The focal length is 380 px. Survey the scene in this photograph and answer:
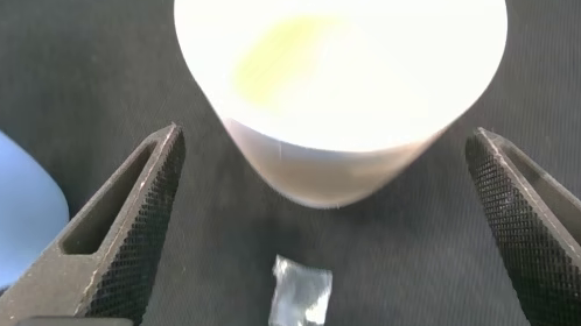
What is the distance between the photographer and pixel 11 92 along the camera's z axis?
0.187 meters

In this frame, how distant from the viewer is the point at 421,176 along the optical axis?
0.559 ft

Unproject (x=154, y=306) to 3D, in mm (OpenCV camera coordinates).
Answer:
(-57, 60, 157)

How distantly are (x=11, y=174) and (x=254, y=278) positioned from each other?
9.9 centimetres

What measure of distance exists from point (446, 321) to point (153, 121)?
15.7 cm

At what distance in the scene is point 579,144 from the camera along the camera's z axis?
0.174 metres

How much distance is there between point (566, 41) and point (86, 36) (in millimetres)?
252

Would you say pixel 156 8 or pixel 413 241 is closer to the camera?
pixel 413 241

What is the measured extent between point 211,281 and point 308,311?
0.042 metres

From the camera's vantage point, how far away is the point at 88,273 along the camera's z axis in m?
0.072

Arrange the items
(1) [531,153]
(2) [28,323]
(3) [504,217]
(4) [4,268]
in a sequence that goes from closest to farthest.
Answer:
(2) [28,323]
(3) [504,217]
(4) [4,268]
(1) [531,153]

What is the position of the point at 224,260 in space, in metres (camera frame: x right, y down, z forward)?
(-0.028, 0.041, 0.161)

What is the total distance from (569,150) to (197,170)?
0.173 m

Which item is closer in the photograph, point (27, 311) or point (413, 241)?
point (27, 311)

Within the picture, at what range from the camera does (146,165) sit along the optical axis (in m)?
0.102

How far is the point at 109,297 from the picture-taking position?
0.242 feet

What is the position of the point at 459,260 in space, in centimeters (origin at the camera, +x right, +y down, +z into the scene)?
(7.1, 4.1, 15.8)

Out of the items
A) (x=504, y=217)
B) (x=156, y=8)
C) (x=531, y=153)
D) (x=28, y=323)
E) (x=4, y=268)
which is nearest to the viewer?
(x=28, y=323)

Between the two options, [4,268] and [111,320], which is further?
[4,268]

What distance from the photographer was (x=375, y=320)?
0.494ft

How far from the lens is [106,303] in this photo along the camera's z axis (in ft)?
0.241

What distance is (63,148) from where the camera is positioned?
178mm

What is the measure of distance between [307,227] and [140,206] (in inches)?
3.48
